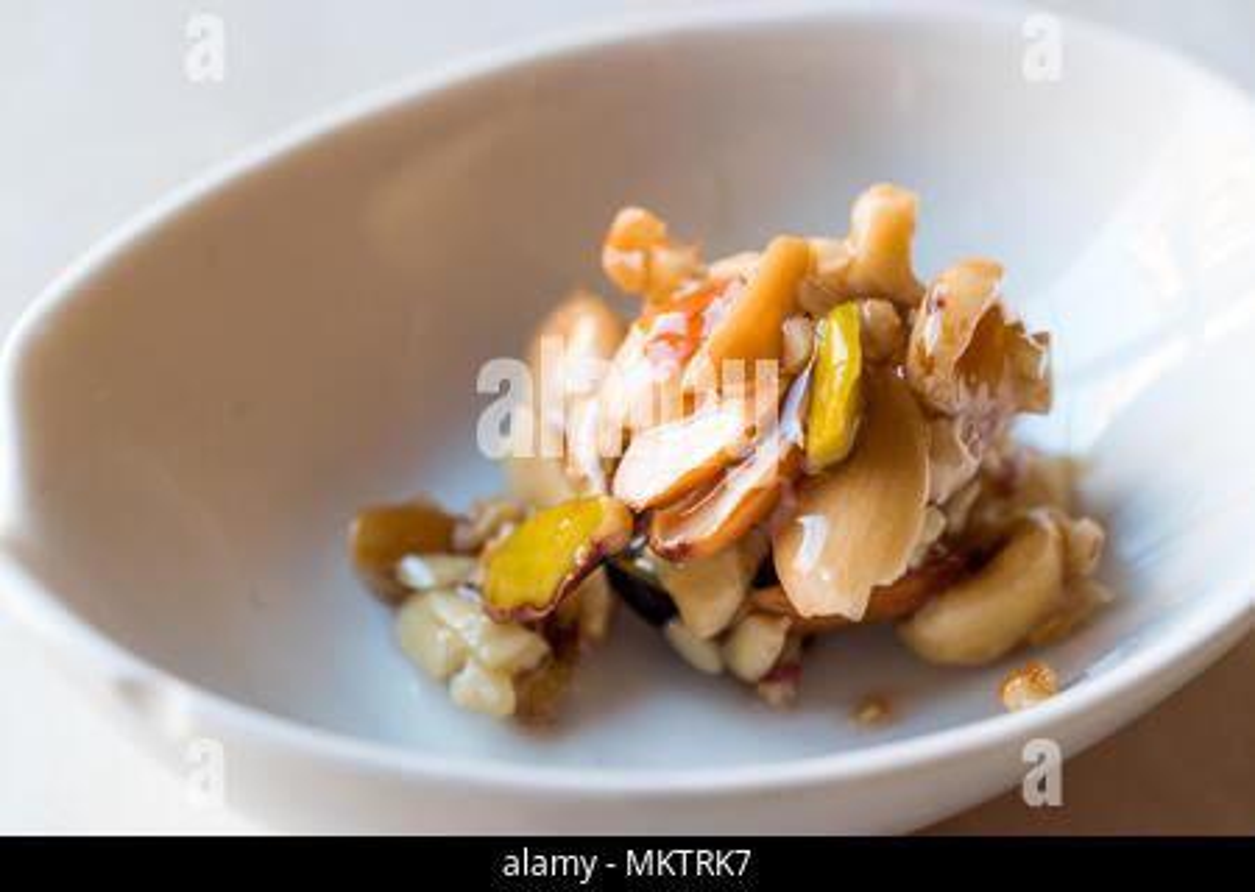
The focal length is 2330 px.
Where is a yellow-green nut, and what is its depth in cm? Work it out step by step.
Position in the image: (835, 388)
Edge pixels: (826, 466), (846, 305)
Size in the image = sqrt((846 - 826)^2 + (466 - 305)^2) = 162 px
Actual size ≈ 1.4 cm
Distance = focal length * actual size / size in the image = 2330 * 1.4 / 162 = 20.1 cm
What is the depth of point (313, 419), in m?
0.241
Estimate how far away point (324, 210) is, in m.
0.242
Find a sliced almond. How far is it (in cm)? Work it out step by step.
Position in the image: (860, 511)
Edge pixels: (810, 614), (913, 397)
Size in the image = sqrt((913 - 810)^2 + (614 - 397)^2) = 240 px
Actual size ≈ 2.1 cm
Distance = focal length * actual size / size in the image = 2330 * 2.1 / 240 = 20.4 cm
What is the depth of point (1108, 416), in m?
0.243
